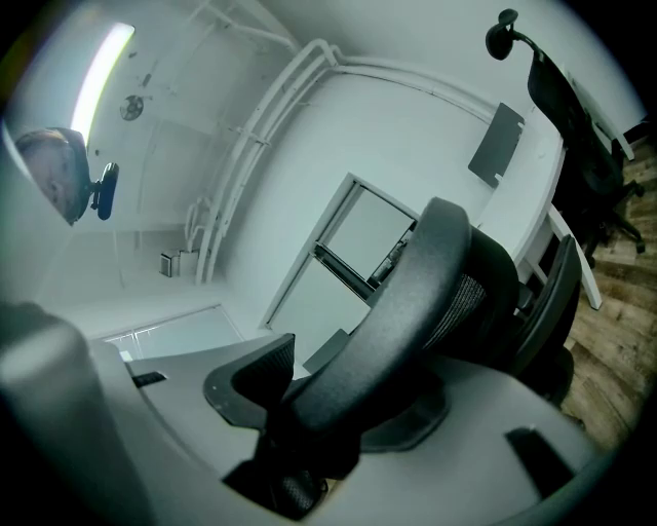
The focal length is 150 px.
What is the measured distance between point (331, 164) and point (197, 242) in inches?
79.62

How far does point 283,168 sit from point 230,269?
5.253 ft

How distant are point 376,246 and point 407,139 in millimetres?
904

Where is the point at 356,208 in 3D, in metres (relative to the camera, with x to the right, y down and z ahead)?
(0.251, -0.479, 1.356)

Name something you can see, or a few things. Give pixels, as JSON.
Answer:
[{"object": "chair", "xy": [431, 266]}]

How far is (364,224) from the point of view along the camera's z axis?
1.341 metres

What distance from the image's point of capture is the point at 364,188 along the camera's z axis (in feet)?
4.264

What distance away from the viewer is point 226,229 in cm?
167.9

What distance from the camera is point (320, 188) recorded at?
4.248 feet

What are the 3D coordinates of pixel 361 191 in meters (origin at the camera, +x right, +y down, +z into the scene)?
(0.296, -0.625, 1.318)

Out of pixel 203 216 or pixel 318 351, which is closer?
pixel 318 351

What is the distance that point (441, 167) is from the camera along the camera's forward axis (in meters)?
0.853

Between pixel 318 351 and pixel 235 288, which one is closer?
pixel 318 351

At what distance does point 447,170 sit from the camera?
0.838 m

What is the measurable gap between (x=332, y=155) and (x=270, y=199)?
0.806 m

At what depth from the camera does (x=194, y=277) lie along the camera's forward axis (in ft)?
6.052

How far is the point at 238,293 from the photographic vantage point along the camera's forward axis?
2.028m

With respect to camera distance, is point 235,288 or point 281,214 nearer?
point 281,214
